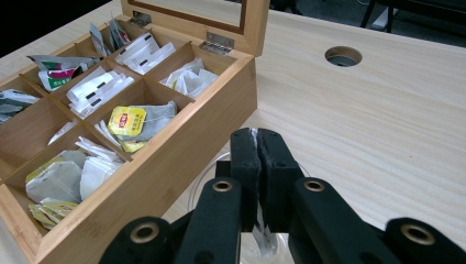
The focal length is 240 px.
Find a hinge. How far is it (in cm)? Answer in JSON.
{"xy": [219, 44], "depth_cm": 25.8}
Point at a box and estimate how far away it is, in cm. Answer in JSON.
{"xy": [137, 194], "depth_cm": 18.2}
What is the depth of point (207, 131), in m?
0.225
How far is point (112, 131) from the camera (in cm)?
21.4
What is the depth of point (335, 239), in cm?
5.0
